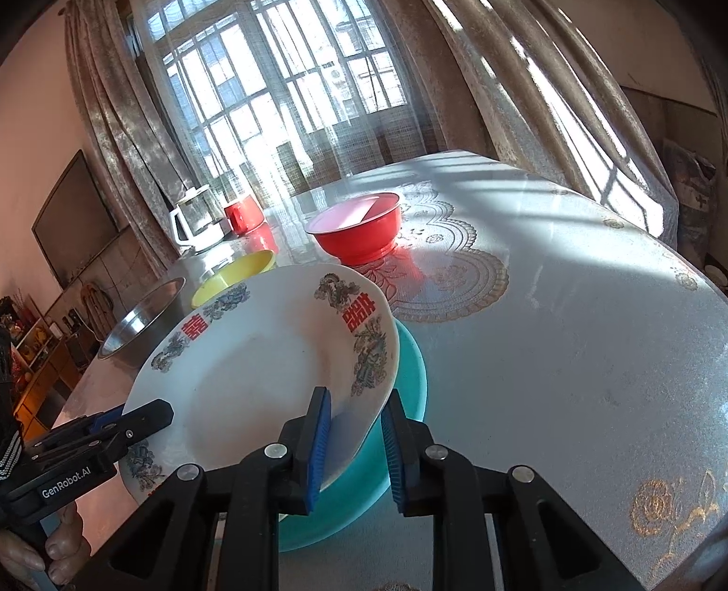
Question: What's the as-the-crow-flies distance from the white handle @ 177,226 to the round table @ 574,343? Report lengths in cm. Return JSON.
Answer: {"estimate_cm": 85.0}

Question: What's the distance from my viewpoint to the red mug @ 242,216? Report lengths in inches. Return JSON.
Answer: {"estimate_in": 25.6}

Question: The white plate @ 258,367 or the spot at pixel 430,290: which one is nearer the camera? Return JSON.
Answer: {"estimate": "white plate @ 258,367"}

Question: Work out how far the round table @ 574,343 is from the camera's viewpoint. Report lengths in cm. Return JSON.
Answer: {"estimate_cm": 14.8}

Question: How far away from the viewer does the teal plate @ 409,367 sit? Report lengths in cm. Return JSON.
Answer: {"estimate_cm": 16.4}

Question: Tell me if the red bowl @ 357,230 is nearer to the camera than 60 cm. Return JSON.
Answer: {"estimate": true}

